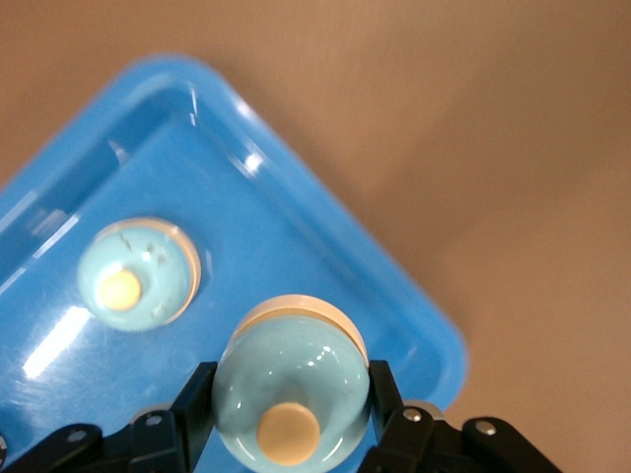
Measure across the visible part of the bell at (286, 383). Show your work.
Physical span ≈ 5.2 cm
Edge pixels: (214, 383), (369, 383)
Apparent span = 369 - 214 = 155 px
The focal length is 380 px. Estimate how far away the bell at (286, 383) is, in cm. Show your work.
Distance = focal length × physical span / apparent span = 380 × 5.2 / 155 = 12.7 cm
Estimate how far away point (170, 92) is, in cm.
19.4
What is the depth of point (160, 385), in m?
0.241
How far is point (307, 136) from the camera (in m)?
0.234
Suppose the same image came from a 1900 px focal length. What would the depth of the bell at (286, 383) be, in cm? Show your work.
Distance = focal length × physical span / apparent span = 1900 × 5.2 / 155 = 63.7 cm
